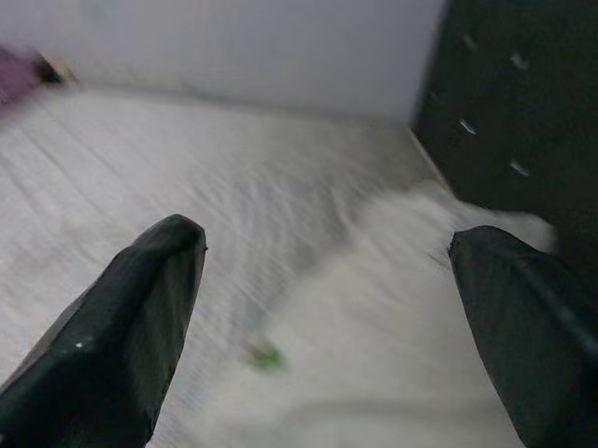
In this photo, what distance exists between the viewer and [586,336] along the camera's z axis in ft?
0.19

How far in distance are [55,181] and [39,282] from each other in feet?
1.07

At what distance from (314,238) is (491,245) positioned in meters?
0.70

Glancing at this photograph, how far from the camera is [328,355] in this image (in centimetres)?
40.4

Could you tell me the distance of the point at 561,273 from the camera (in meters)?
0.07

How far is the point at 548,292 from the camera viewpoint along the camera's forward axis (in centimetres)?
6.7

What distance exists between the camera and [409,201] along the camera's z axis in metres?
0.68

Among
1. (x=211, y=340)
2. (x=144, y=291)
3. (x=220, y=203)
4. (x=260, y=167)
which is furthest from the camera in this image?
(x=260, y=167)

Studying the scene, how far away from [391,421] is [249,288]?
1.171 feet

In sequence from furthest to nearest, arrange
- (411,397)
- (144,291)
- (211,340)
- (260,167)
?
(260,167) → (211,340) → (411,397) → (144,291)

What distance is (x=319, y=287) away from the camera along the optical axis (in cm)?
50.1

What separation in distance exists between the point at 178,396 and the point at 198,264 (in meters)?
0.46

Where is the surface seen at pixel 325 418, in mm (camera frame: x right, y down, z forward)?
(26, 185, 356)

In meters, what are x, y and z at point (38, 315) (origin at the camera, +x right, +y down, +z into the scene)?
(-0.382, 0.138, 0.561)

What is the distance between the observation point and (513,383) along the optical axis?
0.251 ft

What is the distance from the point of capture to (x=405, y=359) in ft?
1.27

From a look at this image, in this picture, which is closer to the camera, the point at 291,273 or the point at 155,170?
the point at 291,273

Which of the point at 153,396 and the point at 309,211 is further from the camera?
the point at 309,211

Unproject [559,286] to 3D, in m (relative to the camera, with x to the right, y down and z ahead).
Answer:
(0.047, 0.012, 0.068)

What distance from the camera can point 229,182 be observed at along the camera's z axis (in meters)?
0.93

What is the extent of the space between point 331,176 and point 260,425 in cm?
72.1

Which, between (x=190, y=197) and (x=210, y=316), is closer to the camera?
(x=210, y=316)

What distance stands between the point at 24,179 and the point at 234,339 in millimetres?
637
